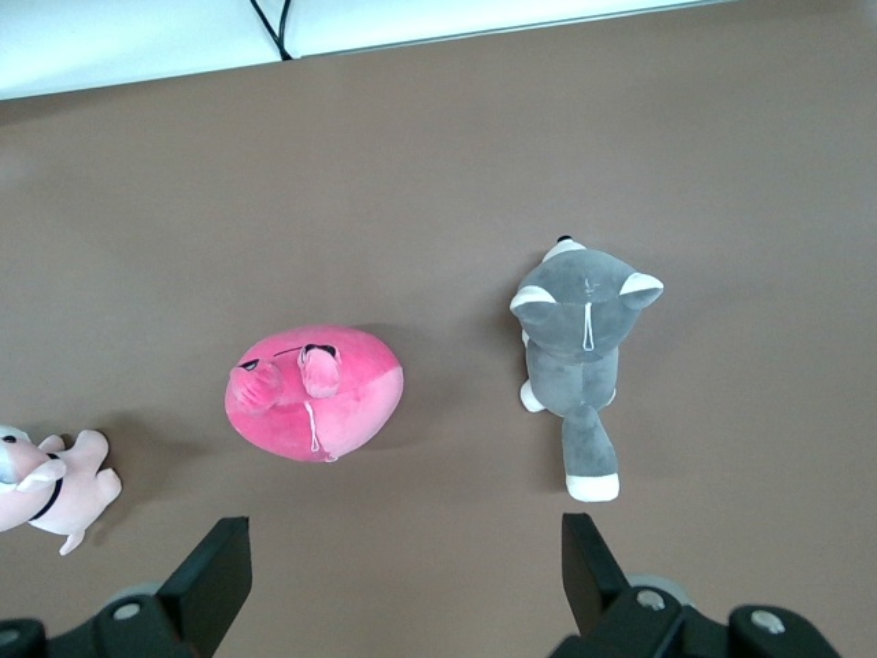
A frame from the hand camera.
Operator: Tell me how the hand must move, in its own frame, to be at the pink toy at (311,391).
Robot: left 4.0 inches, down 1.2 inches and forward 12.2 inches
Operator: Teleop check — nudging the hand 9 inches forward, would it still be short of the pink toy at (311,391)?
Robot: yes
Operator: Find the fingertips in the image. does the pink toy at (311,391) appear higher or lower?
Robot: higher
